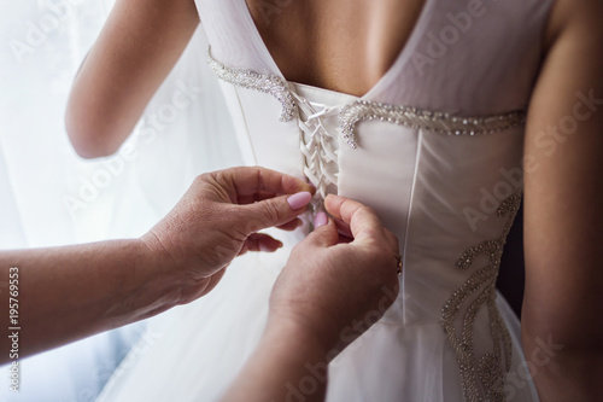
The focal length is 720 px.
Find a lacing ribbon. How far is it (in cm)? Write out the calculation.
Location: (318, 147)
Edges: (312, 102), (323, 209)
Size in the image = √((323 - 312)² + (209 - 102)²) = 108 px
Actual size ≈ 10.5 cm
Distance = focal length · actual size / size in the image = 720 · 10.5 / 108 = 70.0 cm
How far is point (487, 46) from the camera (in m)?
0.582
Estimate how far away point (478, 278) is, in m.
0.726
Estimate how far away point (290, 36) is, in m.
0.653
